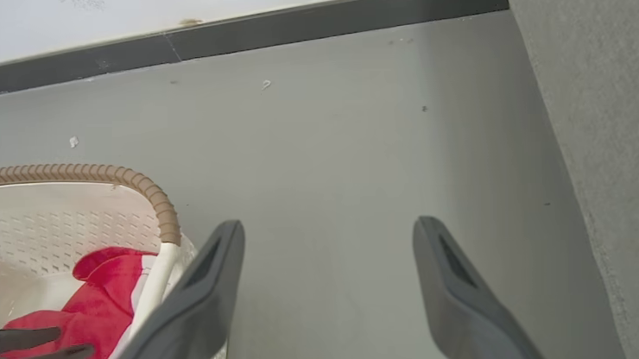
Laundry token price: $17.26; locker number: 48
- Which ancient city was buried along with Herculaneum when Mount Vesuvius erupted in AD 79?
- Pompeii
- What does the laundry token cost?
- The laundry token costs $17.26.
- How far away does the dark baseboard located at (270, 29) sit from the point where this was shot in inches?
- 20.0 in
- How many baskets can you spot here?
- Just one
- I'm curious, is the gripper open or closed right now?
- The gripper is open, with a wide gap between its fingers.
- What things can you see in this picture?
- There is a pale woven basket with a brown rim, some red and white fabric, a grey floor, a dark baseboard, a pale wall, a rough grey surface and the gripper's fingers.
